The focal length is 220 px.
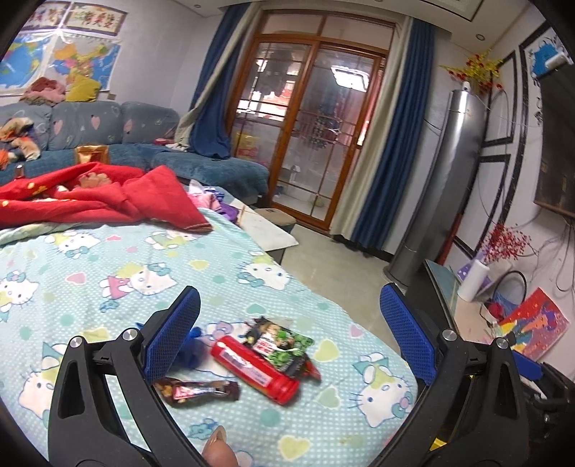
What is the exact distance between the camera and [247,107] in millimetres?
2455

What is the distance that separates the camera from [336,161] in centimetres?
228.2

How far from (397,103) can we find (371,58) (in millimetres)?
804

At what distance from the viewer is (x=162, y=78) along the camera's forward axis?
88.01 inches

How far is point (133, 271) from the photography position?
0.277 metres

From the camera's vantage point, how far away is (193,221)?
17.29 inches

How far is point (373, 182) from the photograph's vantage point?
1.837 metres

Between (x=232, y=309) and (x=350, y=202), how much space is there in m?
1.895

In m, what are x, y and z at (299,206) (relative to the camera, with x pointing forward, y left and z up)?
(2.562, -0.142, 0.266)

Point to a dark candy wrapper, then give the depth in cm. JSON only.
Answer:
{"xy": [199, 390], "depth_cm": 14.7}

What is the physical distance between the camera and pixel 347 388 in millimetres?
207

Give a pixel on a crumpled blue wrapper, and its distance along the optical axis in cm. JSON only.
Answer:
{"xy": [196, 347], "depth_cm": 21.0}

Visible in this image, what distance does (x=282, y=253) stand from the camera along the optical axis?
3.103ft

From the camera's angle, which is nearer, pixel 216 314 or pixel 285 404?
pixel 285 404

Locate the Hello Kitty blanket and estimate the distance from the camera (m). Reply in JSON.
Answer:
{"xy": [108, 273], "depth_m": 0.248}

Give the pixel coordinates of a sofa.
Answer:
(126, 144)

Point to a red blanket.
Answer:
(90,201)

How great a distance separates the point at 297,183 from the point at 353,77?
1.425m

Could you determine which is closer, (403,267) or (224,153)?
(403,267)

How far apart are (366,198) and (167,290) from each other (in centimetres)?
186.9

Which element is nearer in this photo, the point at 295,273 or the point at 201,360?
the point at 201,360

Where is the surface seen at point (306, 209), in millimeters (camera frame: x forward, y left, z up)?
(2538, -219, 219)

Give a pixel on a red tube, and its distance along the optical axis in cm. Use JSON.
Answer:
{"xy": [256, 368], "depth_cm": 18.4}
